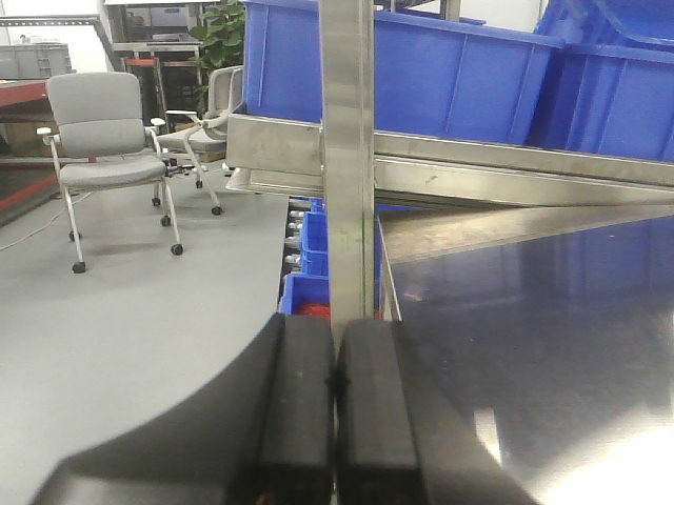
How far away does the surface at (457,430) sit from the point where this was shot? 77 millimeters
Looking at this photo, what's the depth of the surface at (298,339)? 104 millimeters
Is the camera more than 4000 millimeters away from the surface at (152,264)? no
